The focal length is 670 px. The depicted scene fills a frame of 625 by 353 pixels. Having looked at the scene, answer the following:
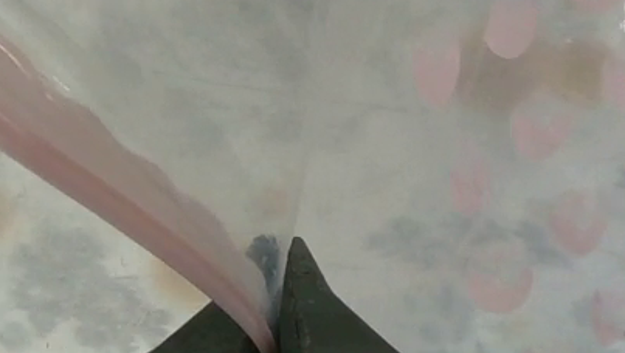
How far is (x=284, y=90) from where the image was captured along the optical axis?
0.31m

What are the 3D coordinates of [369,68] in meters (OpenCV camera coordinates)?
(0.026, -0.050, 0.311)

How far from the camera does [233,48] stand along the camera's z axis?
0.31m

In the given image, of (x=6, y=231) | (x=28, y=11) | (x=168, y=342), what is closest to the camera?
(x=168, y=342)

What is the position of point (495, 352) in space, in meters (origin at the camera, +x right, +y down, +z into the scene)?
(0.092, 0.089, 0.345)

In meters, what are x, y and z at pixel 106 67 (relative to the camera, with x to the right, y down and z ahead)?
(-0.095, -0.050, 0.304)

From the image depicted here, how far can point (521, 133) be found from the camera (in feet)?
1.06

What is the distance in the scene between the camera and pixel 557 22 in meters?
0.31

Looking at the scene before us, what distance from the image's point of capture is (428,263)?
1.092ft

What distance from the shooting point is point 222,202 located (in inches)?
12.58

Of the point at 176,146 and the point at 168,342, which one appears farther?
the point at 176,146

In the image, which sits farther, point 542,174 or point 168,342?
point 542,174

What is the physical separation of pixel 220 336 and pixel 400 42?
9.47 inches

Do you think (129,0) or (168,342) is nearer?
(168,342)

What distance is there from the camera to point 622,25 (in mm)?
314

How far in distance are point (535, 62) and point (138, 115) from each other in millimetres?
186

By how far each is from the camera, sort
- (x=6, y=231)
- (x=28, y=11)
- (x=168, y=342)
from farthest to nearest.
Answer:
(x=6, y=231) → (x=28, y=11) → (x=168, y=342)

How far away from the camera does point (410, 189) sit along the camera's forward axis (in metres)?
0.33

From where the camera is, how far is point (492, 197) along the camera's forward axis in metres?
0.33

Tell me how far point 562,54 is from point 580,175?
59 mm

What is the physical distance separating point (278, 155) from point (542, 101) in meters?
0.13

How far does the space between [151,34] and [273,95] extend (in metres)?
0.06
